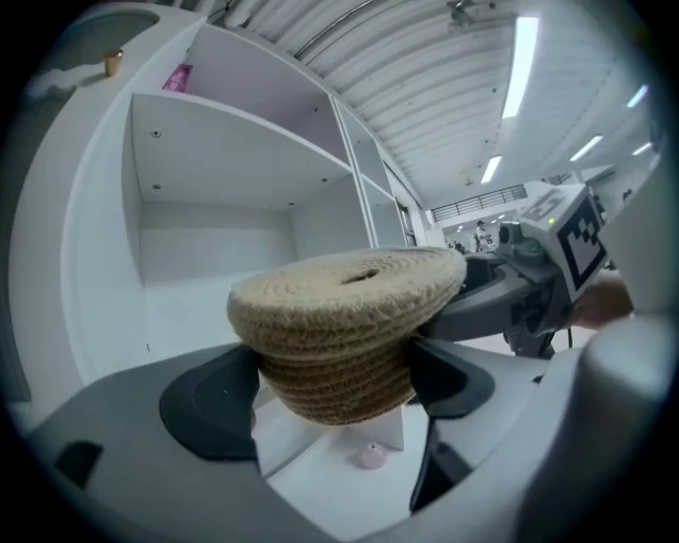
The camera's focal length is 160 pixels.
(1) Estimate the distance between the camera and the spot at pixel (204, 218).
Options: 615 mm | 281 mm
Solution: 281 mm
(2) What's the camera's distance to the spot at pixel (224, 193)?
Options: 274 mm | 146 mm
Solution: 274 mm
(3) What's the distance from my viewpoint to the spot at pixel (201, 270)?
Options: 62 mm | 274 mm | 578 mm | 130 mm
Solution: 274 mm
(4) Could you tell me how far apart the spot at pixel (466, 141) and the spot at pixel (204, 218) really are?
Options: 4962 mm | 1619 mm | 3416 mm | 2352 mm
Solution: 3416 mm
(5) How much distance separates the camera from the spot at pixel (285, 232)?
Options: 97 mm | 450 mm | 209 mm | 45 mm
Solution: 450 mm
